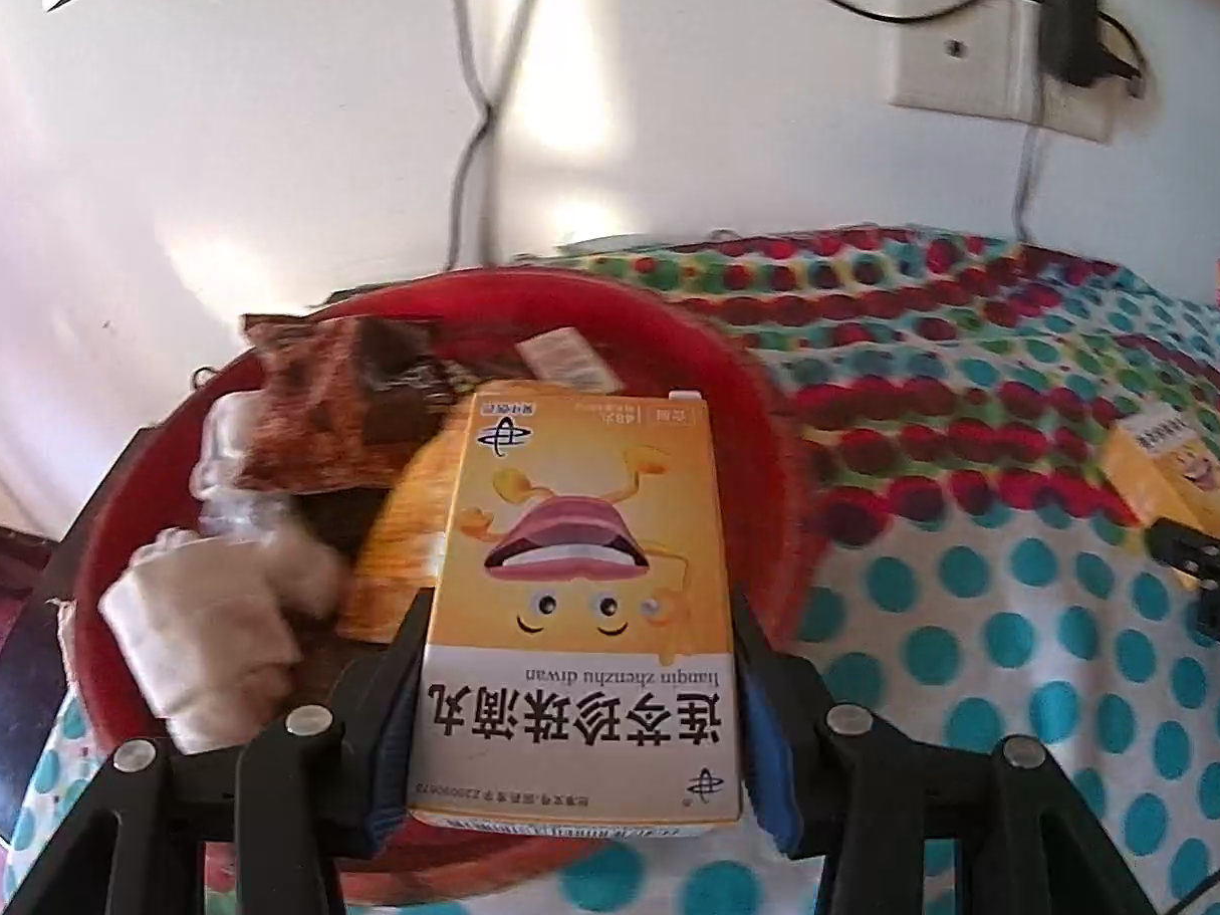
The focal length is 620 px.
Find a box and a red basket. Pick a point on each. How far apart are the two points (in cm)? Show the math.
Box: at (574, 705), depth ≈ 8.6 cm
Red basket: at (652, 342), depth ≈ 31.2 cm
Gap in the image plane ≈ 9.6 cm
Depth gap = 31.2 - 8.6 = 22.6 cm
Total distance = √(gap in the image plane² + depth gap²) = √(9.6² + 22.6²) = 24.6 cm
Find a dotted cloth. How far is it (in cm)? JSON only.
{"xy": [987, 596], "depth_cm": 19.4}
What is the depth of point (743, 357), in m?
0.26
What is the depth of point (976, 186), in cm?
32.3
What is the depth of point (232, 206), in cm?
41.8
